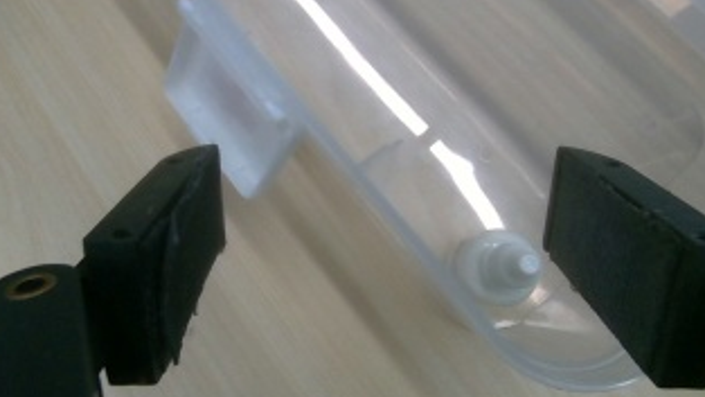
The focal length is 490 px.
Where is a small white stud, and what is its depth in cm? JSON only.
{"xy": [501, 267], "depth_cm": 24.7}
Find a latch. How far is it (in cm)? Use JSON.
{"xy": [230, 113], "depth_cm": 20.8}
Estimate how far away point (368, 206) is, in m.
0.257
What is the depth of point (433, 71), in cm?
27.6
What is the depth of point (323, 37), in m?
0.284
